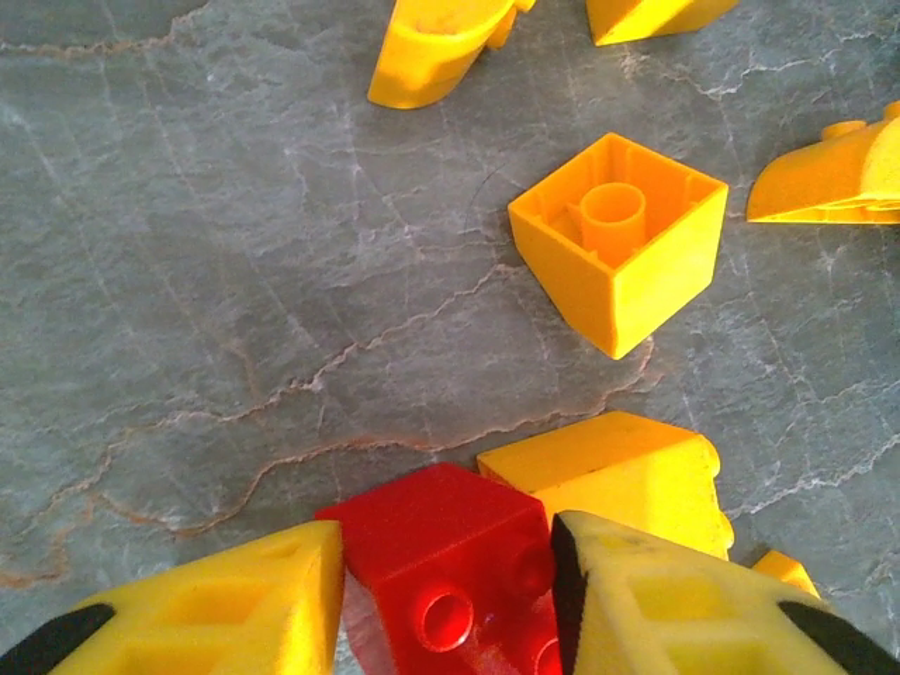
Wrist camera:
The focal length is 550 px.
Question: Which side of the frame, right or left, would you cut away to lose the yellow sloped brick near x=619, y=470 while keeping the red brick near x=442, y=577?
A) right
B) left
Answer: A) right

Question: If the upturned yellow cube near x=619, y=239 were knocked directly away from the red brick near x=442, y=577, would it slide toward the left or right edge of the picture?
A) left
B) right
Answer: B) right

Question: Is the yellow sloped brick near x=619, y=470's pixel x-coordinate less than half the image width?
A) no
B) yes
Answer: A) no

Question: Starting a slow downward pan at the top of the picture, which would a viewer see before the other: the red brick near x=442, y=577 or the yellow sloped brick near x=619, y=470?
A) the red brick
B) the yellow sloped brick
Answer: B) the yellow sloped brick

